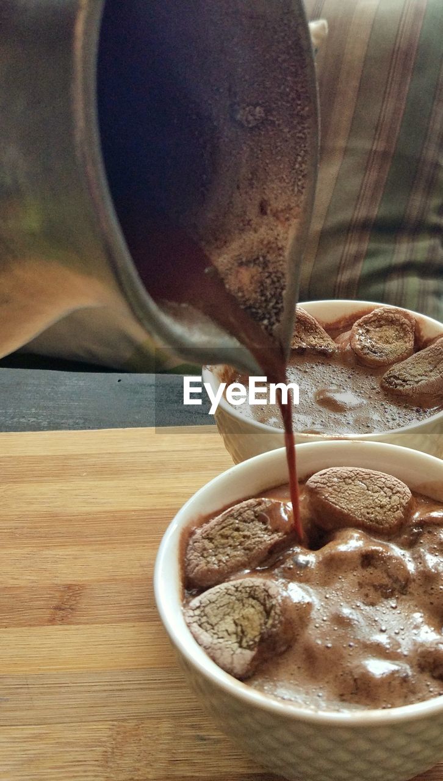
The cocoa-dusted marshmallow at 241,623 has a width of 1.1 in.
